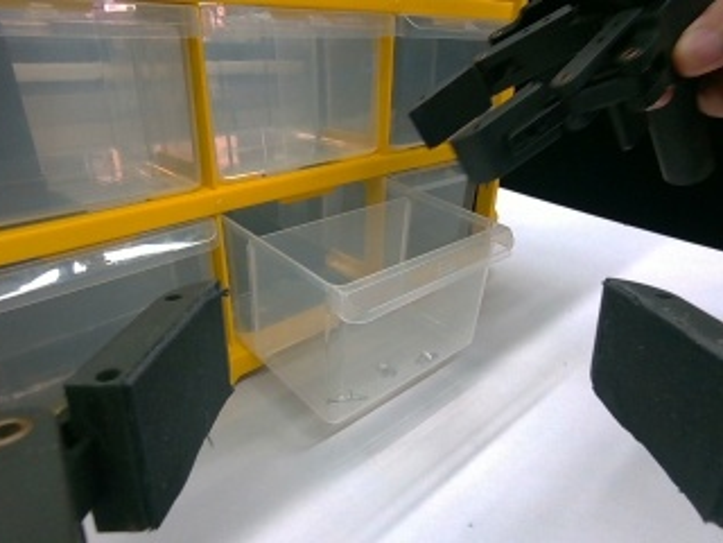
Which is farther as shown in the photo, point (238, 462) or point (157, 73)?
point (238, 462)

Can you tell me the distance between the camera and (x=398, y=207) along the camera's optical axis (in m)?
0.31

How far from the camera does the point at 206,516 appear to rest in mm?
221

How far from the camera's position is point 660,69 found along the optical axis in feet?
0.58

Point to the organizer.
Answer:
[64, 231]

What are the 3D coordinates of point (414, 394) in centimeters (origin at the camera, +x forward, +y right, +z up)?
(29.7, 3.2, -7.5)

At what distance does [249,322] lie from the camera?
0.27 m

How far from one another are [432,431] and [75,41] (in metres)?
0.25

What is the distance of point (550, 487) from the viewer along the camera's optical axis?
23.9 centimetres

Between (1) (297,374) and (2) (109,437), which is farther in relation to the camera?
(1) (297,374)

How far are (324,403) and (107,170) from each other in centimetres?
14.4

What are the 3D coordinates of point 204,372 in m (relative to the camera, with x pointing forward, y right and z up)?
(0.084, -0.026, -0.017)

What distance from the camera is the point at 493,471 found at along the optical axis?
0.812 ft

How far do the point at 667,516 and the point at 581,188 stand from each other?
88.6 cm

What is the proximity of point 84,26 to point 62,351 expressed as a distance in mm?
143

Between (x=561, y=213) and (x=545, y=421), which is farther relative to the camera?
(x=561, y=213)

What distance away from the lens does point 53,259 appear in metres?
0.21

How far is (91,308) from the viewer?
231 mm
